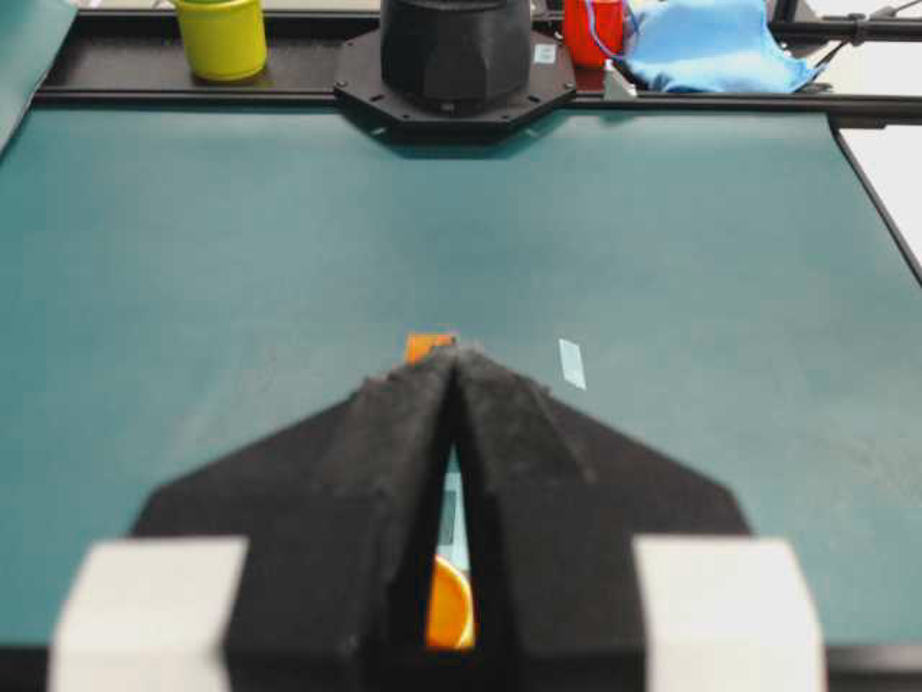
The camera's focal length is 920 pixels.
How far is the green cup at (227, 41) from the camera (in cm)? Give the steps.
True size ≈ 7.6 cm
Edge pixels: (182, 41), (265, 41)
Size in the image = 265 − 182 = 83 px
Distance = focal length × true size / size in the image = 920 × 7.6 / 83 = 84.2 cm
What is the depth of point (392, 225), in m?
0.67
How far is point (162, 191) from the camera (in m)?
0.70
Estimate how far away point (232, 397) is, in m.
0.53
